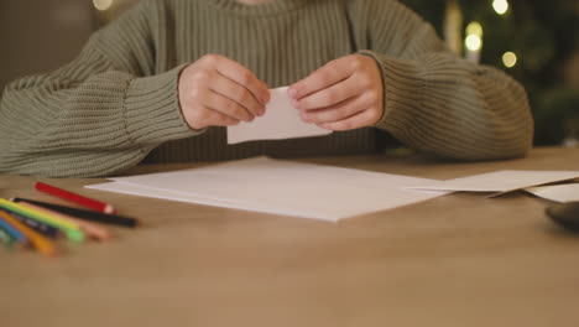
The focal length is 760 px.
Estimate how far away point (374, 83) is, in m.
0.92
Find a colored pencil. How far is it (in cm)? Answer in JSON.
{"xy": [85, 213], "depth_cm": 68.3}
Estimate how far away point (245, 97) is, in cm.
86.5
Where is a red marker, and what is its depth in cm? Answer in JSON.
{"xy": [76, 198], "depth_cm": 73.0}
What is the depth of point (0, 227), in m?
0.64
